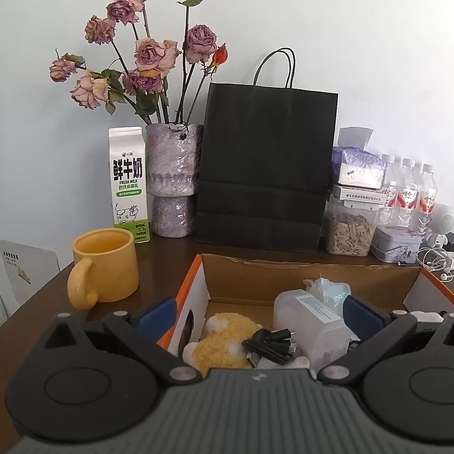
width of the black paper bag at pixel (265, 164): 247 millimetres
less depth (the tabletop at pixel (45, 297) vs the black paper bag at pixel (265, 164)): The tabletop
